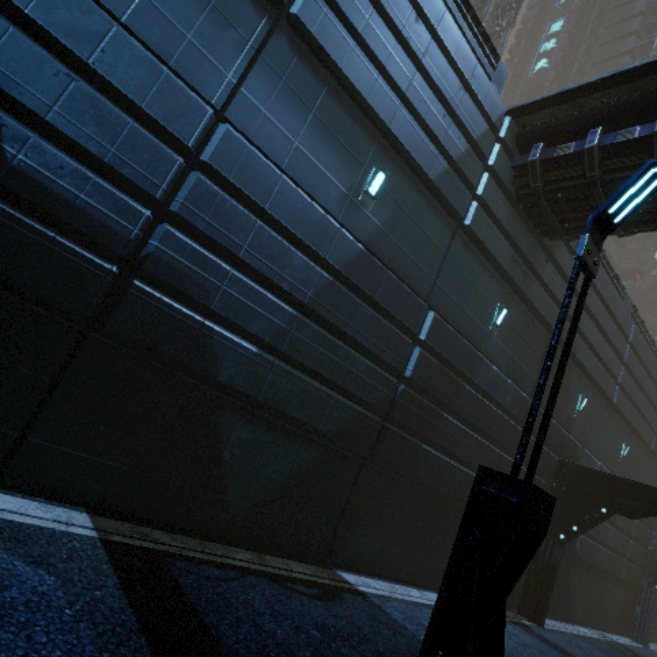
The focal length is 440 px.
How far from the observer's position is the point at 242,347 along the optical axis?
712cm

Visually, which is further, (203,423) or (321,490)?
(321,490)

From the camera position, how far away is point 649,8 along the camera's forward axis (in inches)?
1915

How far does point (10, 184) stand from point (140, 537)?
15.7ft

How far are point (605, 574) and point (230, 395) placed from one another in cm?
2009

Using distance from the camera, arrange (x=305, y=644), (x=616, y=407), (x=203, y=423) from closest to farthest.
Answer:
(x=305, y=644) < (x=203, y=423) < (x=616, y=407)

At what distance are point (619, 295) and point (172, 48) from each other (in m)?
19.2

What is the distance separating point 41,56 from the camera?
514 centimetres

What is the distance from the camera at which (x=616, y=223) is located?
4.28 m

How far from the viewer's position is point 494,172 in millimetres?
11348

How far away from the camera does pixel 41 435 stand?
5.64 meters

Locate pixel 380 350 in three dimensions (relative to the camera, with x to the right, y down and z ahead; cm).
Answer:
(107, 46, 912)

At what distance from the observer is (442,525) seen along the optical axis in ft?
37.1

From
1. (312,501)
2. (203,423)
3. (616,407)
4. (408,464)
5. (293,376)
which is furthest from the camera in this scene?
(616,407)

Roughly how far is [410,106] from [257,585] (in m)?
9.32

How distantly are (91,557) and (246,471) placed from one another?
3.02 m

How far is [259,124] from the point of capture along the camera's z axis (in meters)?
7.24

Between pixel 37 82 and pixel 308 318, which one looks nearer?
pixel 37 82

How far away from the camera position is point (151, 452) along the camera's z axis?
6.54 meters

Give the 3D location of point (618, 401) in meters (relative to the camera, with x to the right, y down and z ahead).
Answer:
(11.75, 2.99, 17.89)

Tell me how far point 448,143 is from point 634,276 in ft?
168

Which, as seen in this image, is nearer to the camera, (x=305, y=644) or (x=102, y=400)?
(x=305, y=644)

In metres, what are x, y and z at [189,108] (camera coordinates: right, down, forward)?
(-2.04, -3.23, 6.29)
